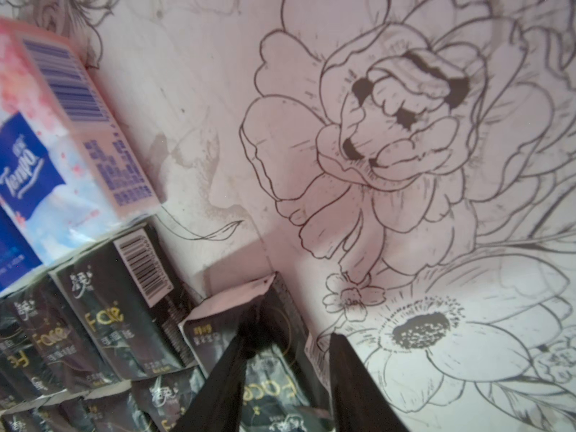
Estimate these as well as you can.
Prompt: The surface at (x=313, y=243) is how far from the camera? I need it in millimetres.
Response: approx. 103 mm

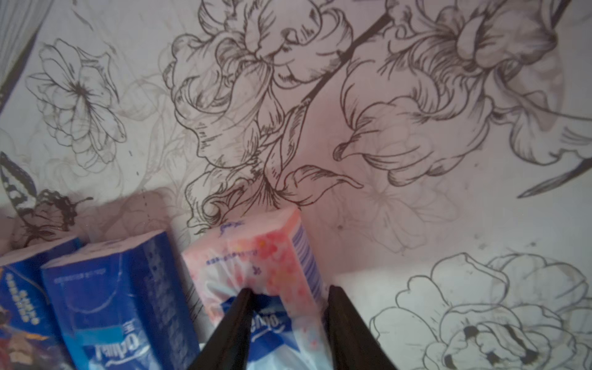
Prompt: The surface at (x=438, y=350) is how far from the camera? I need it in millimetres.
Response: approx. 107 mm

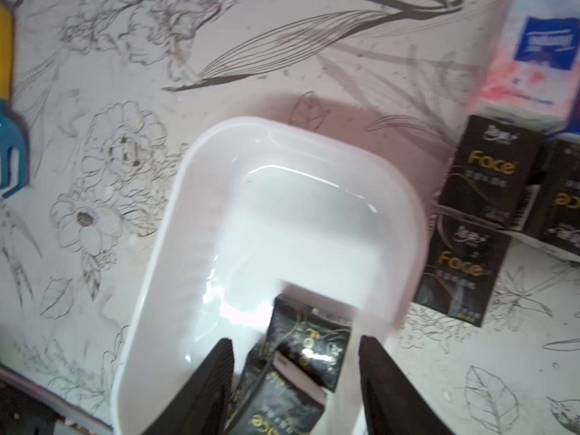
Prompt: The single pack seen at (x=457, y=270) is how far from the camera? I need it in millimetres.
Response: approx. 166 mm

